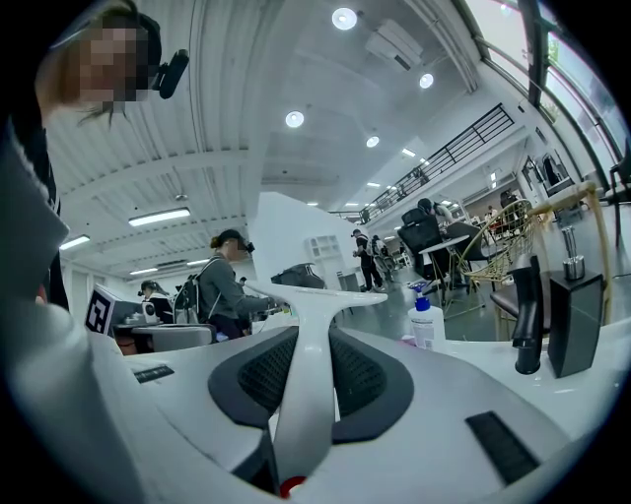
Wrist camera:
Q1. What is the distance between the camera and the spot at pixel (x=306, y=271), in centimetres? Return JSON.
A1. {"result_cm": 260}

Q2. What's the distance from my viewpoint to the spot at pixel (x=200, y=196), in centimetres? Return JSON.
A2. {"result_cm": 213}

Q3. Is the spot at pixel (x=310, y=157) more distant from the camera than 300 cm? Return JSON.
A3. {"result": true}

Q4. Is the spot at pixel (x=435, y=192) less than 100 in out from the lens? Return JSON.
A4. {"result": false}

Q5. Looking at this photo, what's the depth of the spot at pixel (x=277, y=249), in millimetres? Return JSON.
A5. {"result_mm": 3340}

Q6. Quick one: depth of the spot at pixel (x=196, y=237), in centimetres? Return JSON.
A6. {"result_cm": 332}

